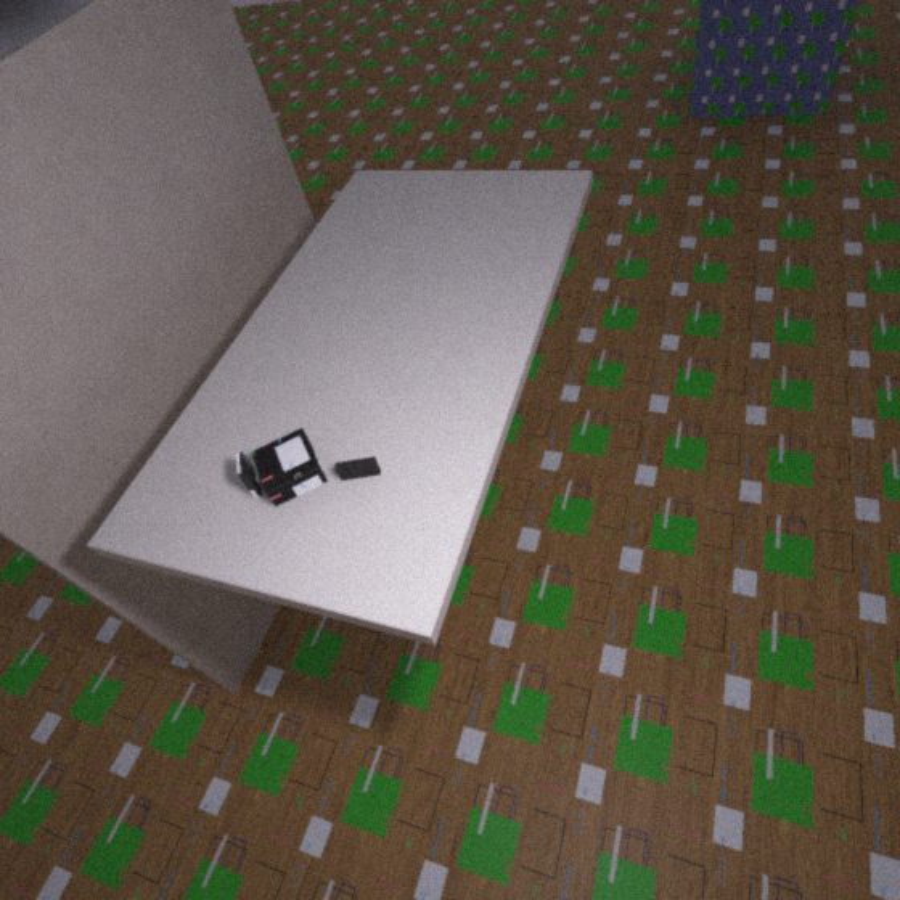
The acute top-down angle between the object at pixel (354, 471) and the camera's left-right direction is 3 degrees.
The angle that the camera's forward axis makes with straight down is 39 degrees.
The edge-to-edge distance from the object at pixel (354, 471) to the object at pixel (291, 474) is 1.9 cm.
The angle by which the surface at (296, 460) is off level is 0 degrees.
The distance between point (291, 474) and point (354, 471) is 8.2 cm.
